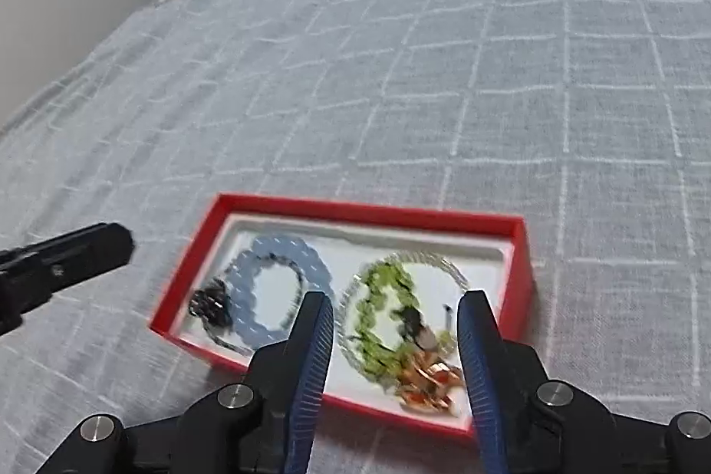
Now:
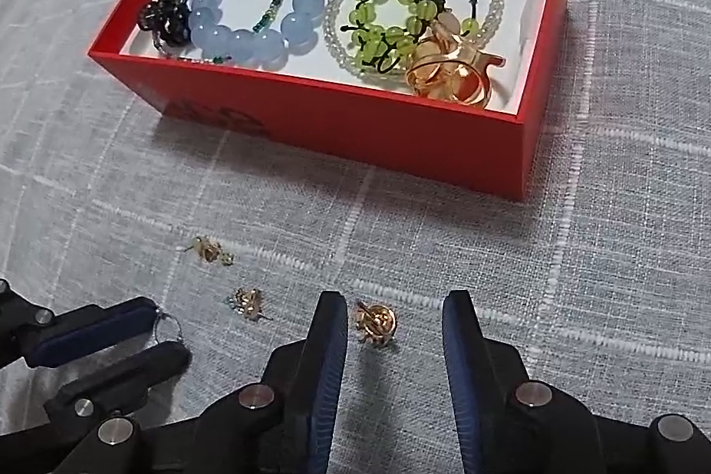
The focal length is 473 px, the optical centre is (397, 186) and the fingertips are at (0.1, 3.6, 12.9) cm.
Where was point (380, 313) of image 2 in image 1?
out of view
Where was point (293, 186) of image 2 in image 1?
[321, 441]
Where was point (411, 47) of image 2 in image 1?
[399, 362]
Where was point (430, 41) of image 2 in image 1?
[414, 353]
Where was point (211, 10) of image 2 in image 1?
[247, 301]
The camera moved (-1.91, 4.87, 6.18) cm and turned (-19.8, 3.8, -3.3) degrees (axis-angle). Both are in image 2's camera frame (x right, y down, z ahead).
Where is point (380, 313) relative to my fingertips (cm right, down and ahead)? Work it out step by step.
Same point in image 1: out of view, so can't triangulate
Depth by eye ~ 15.7 cm
Right of the camera = (x - centre x) * depth / focal length = (380 - 397) * 15.7 / 473 = -0.6 cm
Down from the camera = (y - centre y) * depth / focal length = (313 - 186) * 15.7 / 473 = 4.2 cm
Offset = (right, down, depth) - fingertips = (-0.6, 4.2, 15.7) - (0.1, 3.6, 12.9) = (-0.7, 0.6, 2.8) cm
Between the fingers? no
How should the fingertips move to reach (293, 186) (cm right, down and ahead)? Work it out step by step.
Same point in image 1: (321, 441)
Lens distortion: too large to triangulate
Depth by eye ~ 18.5 cm
Right of the camera = (x - centre x) * depth / focal length = (293 - 397) * 18.5 / 473 = -4.1 cm
Down from the camera = (y - centre y) * depth / focal length = (186 - 186) * 18.5 / 473 = 0.0 cm
Offset = (right, down, depth) - fingertips = (-4.1, 0.0, 18.5) - (0.1, 3.6, 12.9) = (-4.2, -3.6, 5.6) cm
Between the fingers? no
